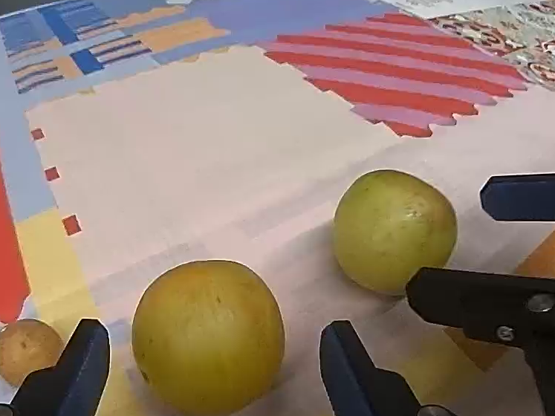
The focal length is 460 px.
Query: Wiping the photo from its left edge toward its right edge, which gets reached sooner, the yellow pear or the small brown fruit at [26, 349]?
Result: the small brown fruit
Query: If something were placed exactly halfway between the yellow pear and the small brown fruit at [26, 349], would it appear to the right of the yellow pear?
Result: no
